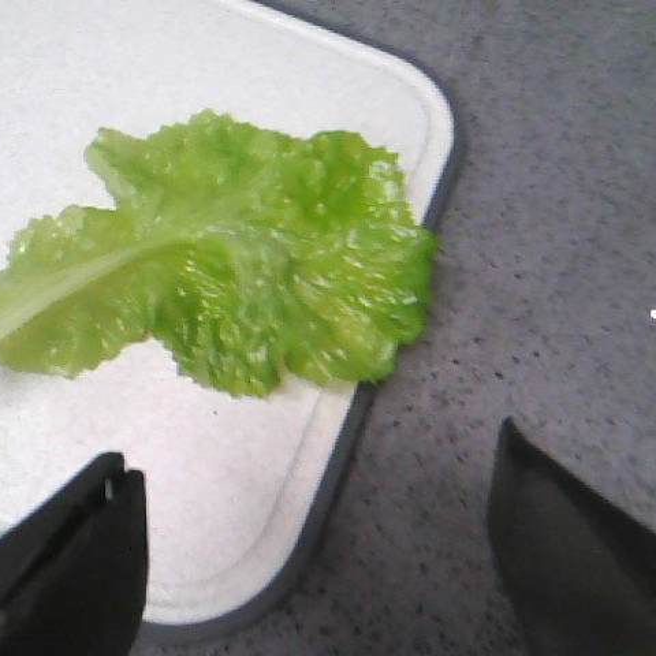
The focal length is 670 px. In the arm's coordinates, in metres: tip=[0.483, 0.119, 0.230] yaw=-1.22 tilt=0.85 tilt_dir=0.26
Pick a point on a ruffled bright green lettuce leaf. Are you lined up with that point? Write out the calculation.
Ruffled bright green lettuce leaf: pixel (211, 282)
Going straight down, the gripper lands at: (284, 572)
Gap right in the image ~ -0.026 m
Gap up in the image ~ 0.087 m
Image right, in the arm's axes = (cos(yaw), sin(yaw)) = (cos(-1.22), sin(-1.22)) = (0.344, -0.939)
Image up, in the arm's axes = (-sin(yaw), cos(yaw)) = (0.939, 0.344)
Move = gap right * image right + gap up * image up = -0.026 * (0.344, -0.939) + 0.087 * (0.939, 0.344) = (0.073, 0.054) m
Goal = tip + move = (0.483, 0.119) + (0.073, 0.054) = (0.556, 0.173) m
Length of the move = sqrt(0.073**2 + 0.054**2) = 0.091 m
Lined up (within 0.02 m)? 0.091 >= 0.02, so no
